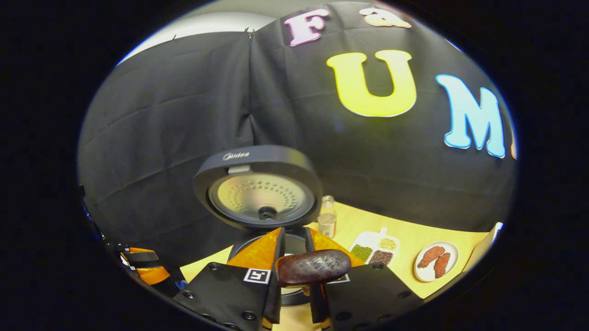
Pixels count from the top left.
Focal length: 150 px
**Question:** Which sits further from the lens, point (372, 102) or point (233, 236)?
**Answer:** point (233, 236)

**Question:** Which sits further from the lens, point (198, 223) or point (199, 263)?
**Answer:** point (198, 223)

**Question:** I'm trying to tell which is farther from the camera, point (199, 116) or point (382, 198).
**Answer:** point (199, 116)

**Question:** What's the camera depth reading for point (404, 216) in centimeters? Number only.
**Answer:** 44.4

